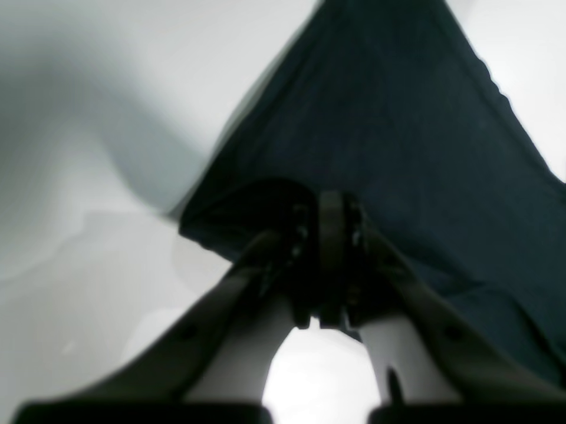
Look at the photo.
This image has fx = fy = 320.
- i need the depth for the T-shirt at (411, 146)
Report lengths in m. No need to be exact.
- 0.26m
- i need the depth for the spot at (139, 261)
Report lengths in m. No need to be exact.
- 0.17m
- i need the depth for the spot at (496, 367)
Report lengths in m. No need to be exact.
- 0.05m
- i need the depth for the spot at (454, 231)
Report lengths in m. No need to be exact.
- 0.28m
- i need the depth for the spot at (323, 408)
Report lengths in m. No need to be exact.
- 0.21m
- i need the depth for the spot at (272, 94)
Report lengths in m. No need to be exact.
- 0.21m
